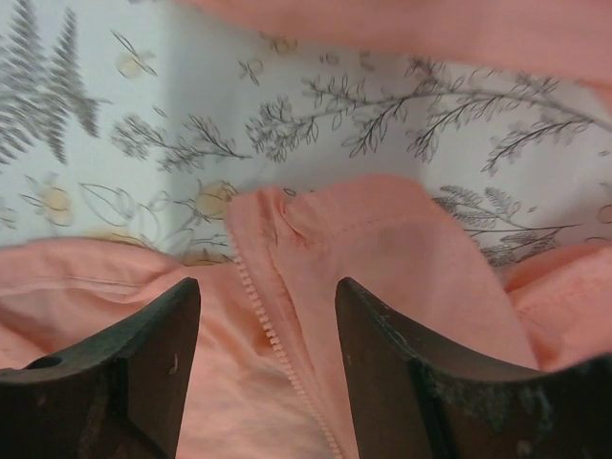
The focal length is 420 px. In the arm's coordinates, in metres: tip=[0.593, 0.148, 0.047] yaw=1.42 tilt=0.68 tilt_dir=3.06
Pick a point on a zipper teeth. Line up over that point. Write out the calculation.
Zipper teeth: at (251, 292)
Spot straight below the gripper: (270, 266)
Error right in the picture ≈ -0.008 m
Error up in the picture ≈ -0.011 m
Picture right, in the arm's axes = (cos(yaw), sin(yaw)) = (cos(1.42), sin(1.42)) = (0.150, 0.989)
Picture up, in the arm's axes = (-sin(yaw), cos(yaw)) = (-0.989, 0.150)
Move = error right × picture right + error up × picture up = -0.008 × (0.150, 0.989) + (-0.011) × (-0.989, 0.150) = (0.010, -0.010) m
Target = tip + move = (0.593, 0.148) + (0.010, -0.010) = (0.603, 0.138) m
Length of the move = √(0.010² + (-0.010)²) = 0.014 m
Lined up before the move (within 0.02 m)? 0.014 < 0.02, so yes
